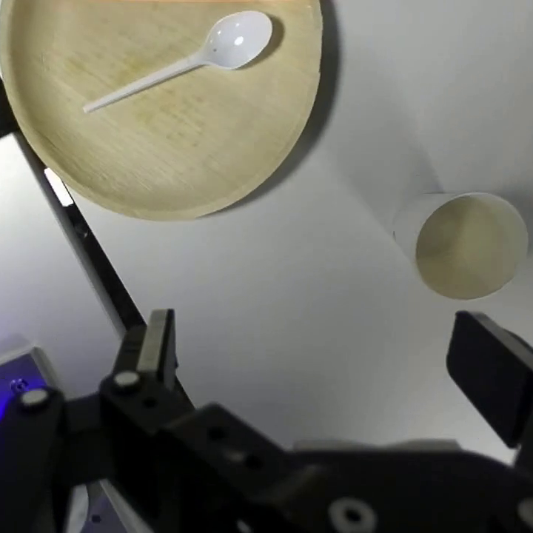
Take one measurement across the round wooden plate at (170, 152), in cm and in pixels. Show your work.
Physical span ≈ 24.1 cm
Edge pixels: (12, 109), (310, 109)
Span in the image = 310 - 12 = 298 px
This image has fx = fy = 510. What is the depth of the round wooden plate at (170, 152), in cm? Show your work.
Depth = focal length * physical span / span in the image = 510 * 24.1 / 298 = 41.2 cm
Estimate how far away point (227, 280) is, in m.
0.458
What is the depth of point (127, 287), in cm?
46.5
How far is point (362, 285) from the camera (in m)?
0.455
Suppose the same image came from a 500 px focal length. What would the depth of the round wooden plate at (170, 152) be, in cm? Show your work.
Depth = focal length * physical span / span in the image = 500 * 24.1 / 298 = 40.4 cm
